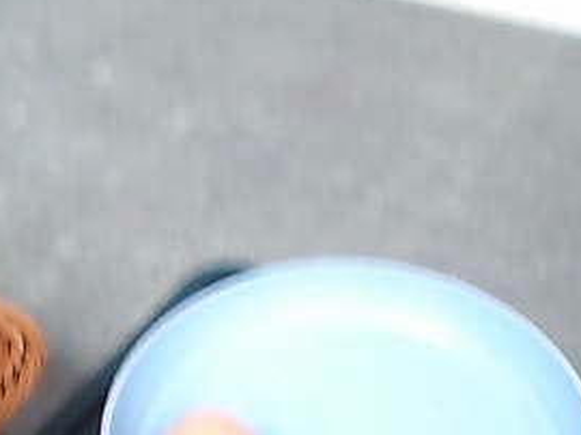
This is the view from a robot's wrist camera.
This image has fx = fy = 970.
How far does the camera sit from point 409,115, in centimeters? ~63.7 centimeters
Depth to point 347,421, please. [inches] ~16.3 inches
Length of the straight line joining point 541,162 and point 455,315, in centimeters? ~18.1 centimeters
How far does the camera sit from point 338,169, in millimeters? ~587 millimeters
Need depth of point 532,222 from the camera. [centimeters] ~54.7 centimeters
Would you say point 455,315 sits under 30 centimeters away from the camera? no
